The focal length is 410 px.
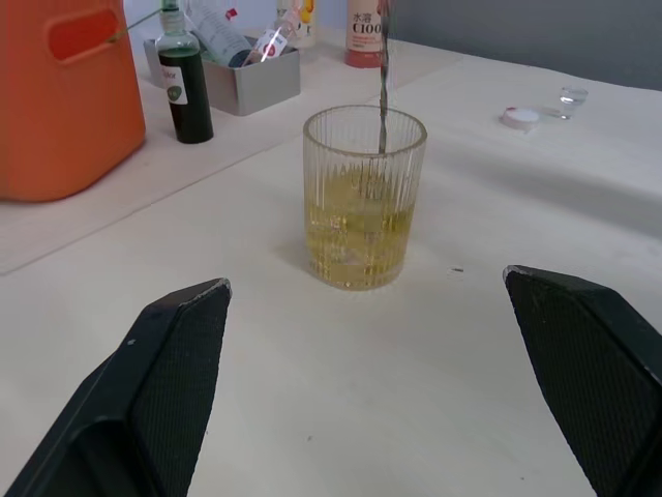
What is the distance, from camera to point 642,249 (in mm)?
290

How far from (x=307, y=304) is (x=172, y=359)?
185 mm

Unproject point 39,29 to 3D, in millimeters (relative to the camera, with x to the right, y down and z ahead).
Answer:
(-190, -142, 268)

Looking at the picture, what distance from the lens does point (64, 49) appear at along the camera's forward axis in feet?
0.966

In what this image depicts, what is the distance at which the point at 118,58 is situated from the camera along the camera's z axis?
33.7 centimetres

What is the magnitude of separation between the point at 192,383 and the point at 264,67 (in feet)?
1.463

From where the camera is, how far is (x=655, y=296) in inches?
10.00

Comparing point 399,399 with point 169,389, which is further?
point 399,399

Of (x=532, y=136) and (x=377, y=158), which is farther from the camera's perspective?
(x=532, y=136)

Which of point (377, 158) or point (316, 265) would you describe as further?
point (316, 265)

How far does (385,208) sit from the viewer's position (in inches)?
8.82

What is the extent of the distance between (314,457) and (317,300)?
9.6cm

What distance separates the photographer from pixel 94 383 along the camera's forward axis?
0.060m

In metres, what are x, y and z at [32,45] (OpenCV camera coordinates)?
(-0.194, -0.131, 0.266)

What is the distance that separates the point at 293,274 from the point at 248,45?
36.5 cm

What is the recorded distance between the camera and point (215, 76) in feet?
1.475

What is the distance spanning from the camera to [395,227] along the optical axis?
9.34 inches

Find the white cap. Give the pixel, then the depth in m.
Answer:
(519, 116), 0.449 m
